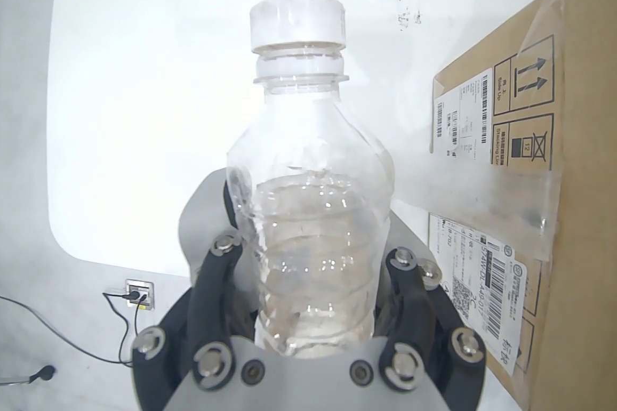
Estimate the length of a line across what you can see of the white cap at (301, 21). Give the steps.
True size ≈ 3.0 cm
Edges: (250, 24), (344, 20)
Size in pixels = √((344 - 250)² + (24 - 20)²) = 94 px
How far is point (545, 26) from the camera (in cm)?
11.3
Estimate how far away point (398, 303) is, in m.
0.079
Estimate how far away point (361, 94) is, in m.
0.269
